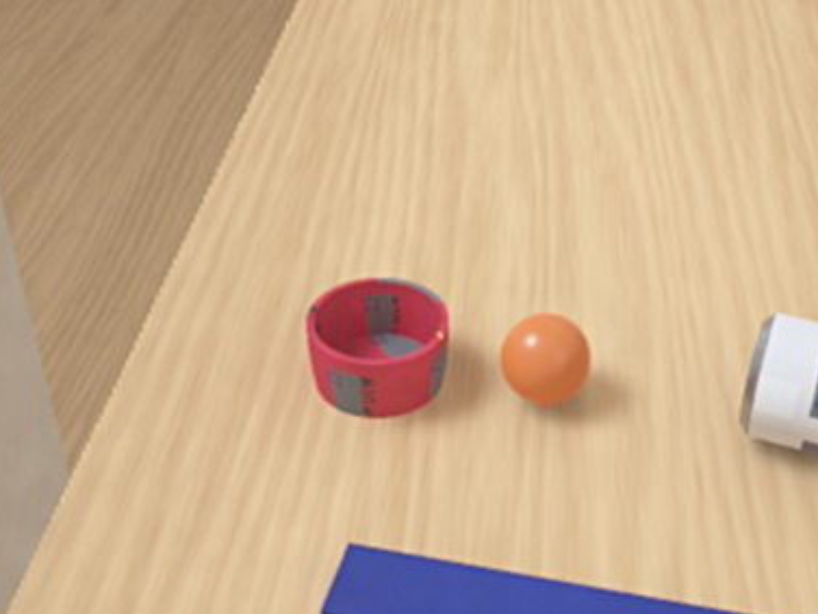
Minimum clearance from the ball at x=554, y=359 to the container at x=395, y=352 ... 2 centimetres
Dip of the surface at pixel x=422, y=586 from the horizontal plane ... 0°
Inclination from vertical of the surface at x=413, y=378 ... 3°
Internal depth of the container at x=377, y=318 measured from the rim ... 3 centimetres
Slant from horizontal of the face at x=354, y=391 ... 86°
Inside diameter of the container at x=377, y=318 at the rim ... 6 centimetres
